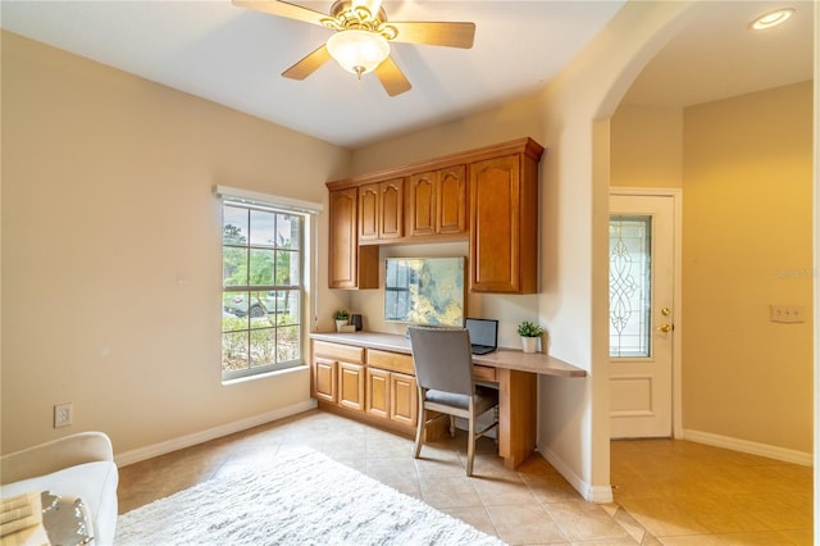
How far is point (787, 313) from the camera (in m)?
2.64
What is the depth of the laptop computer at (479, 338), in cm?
297.5
